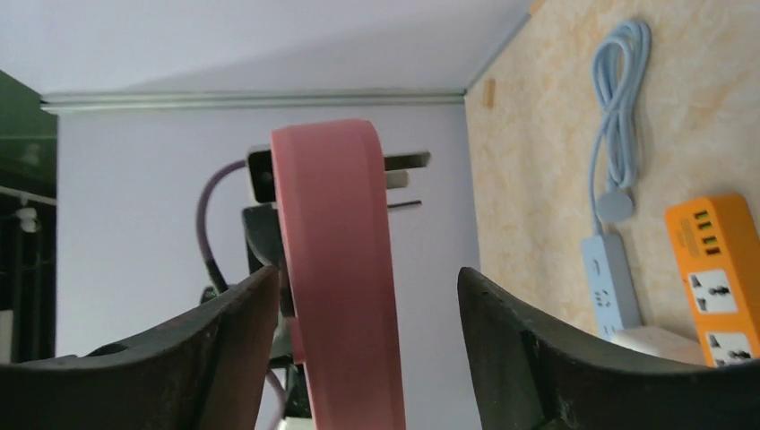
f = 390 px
Give me the fingertip distance to the orange power strip located at 711,226. Give it in cm. Return JSON. -> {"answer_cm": 32.1}
